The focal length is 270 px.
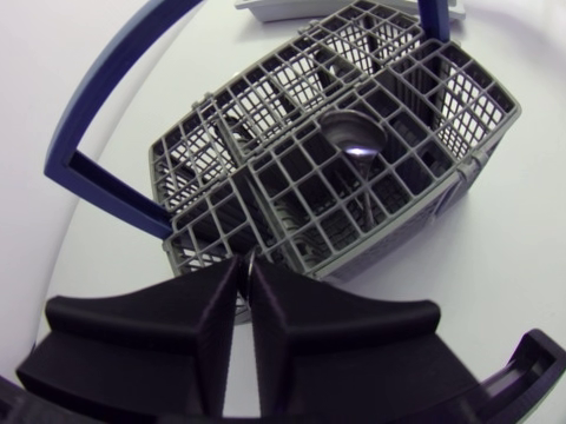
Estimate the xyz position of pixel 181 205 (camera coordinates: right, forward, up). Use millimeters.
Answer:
(-62, 154, 3)

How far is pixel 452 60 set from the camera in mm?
122

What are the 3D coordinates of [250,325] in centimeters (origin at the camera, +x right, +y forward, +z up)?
(-2.8, 23.8, -10.9)

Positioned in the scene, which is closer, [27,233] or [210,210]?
[210,210]

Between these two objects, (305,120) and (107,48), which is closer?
(107,48)

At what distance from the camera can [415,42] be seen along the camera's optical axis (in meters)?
0.13

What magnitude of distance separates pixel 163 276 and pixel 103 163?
297 mm

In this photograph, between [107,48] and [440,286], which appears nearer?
[107,48]

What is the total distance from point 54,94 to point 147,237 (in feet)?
1.10

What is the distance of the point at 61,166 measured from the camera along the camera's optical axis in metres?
0.08

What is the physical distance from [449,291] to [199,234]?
20.2 centimetres

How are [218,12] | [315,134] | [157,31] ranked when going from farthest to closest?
[218,12]
[315,134]
[157,31]

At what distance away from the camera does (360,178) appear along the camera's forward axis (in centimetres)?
12.0

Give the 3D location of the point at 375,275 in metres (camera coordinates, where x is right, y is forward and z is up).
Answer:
(0.080, 0.216, -0.054)

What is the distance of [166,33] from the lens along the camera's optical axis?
1.569ft

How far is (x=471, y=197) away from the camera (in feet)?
0.66

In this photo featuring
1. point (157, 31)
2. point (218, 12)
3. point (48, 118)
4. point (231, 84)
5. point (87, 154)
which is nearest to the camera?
point (157, 31)

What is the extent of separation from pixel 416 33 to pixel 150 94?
0.47 meters

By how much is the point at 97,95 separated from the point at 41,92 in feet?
1.48

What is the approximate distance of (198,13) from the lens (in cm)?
49.5

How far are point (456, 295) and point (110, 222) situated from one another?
457mm

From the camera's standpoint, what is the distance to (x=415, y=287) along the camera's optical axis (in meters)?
0.20

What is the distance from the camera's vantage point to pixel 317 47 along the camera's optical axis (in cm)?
15.8
